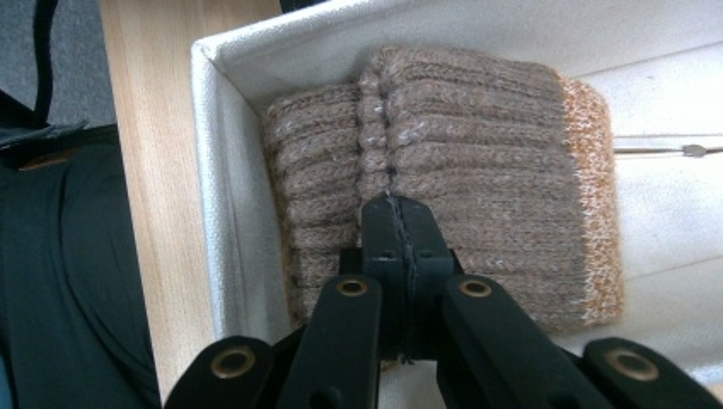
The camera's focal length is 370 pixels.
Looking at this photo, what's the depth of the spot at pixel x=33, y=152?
Maybe 31.9 cm.
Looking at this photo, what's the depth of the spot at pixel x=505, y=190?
Maybe 12.4 cm.
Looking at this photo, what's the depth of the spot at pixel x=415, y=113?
Maybe 12.6 cm.
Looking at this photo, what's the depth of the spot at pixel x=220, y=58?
Maybe 8.8 cm.
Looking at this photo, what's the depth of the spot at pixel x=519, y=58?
Maybe 13.9 cm.
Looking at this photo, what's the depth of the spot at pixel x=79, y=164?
Maybe 28.3 cm.
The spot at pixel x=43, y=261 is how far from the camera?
23.9 cm from the camera.
